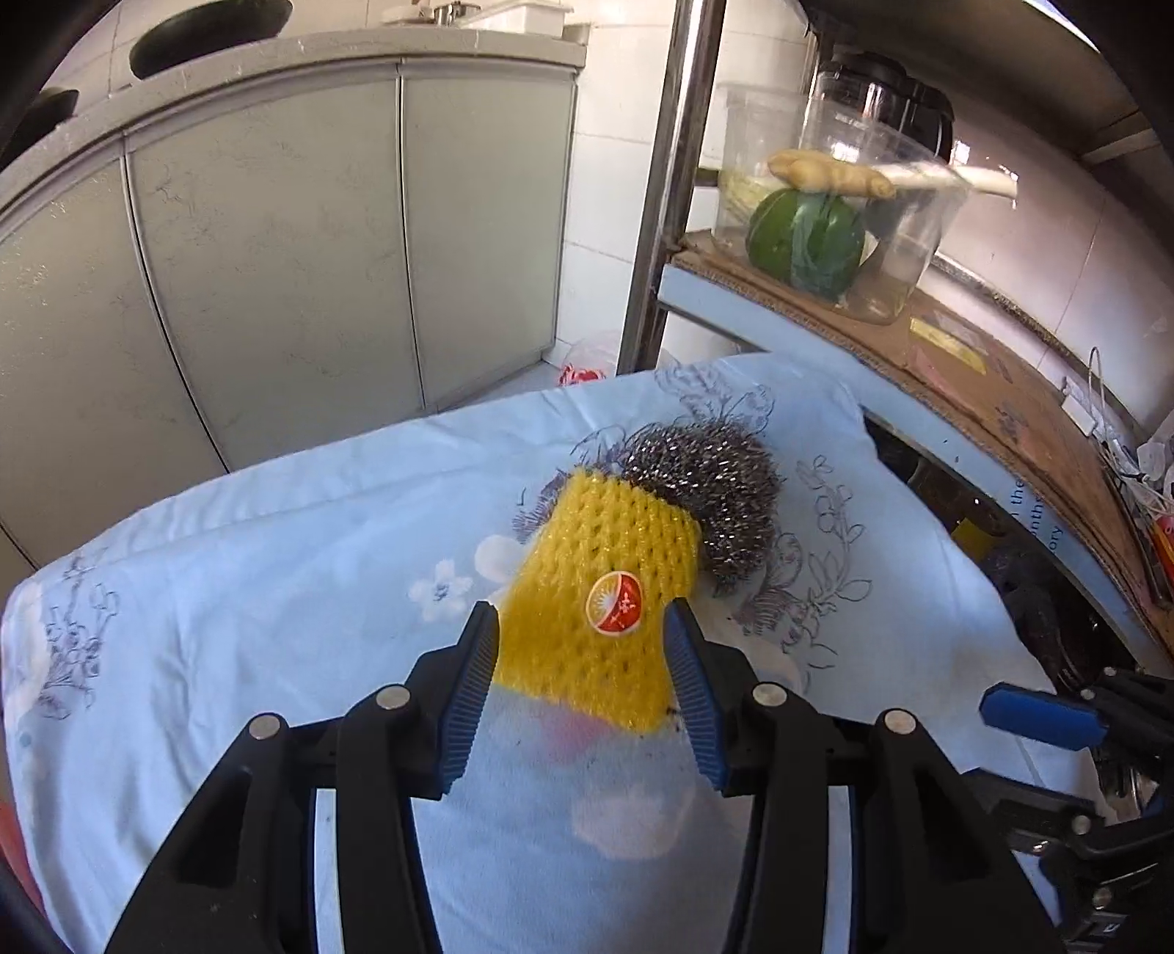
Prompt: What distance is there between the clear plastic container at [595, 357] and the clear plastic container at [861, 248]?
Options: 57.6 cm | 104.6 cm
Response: 57.6 cm

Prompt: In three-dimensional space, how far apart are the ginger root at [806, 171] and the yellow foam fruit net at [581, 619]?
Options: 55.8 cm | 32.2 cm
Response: 32.2 cm

